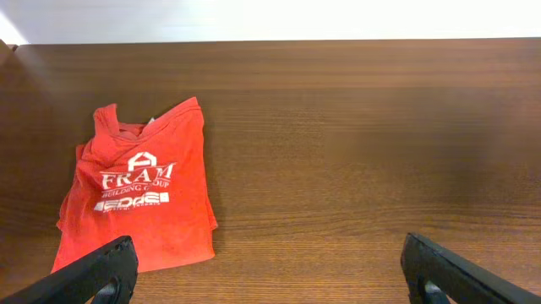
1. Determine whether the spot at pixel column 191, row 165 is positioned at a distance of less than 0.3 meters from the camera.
no
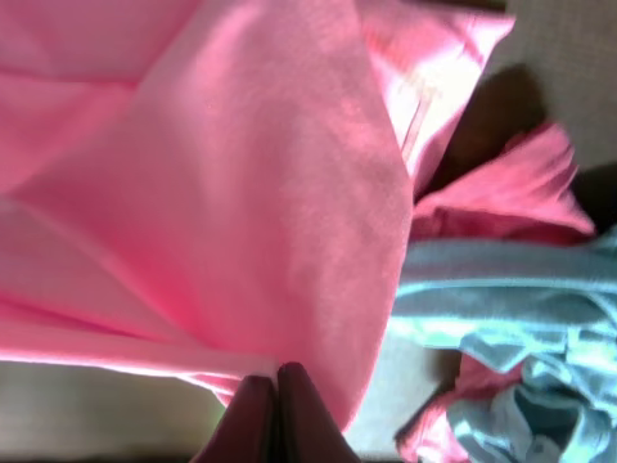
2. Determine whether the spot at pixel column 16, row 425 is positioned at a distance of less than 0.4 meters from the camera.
yes
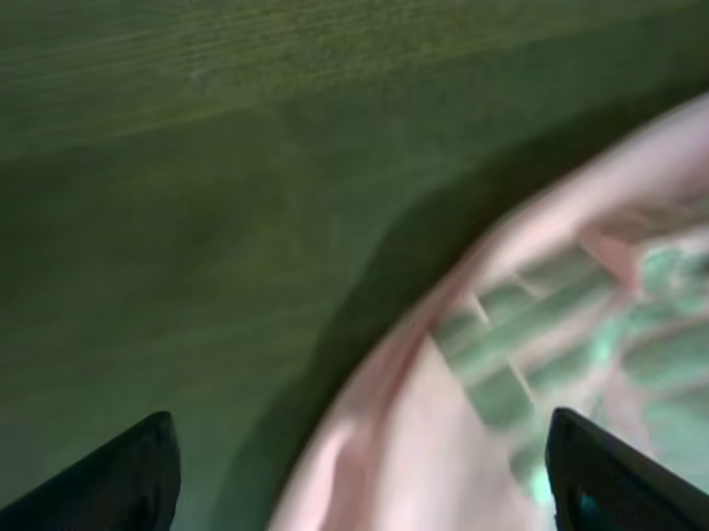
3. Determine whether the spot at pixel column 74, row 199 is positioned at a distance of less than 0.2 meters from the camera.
yes
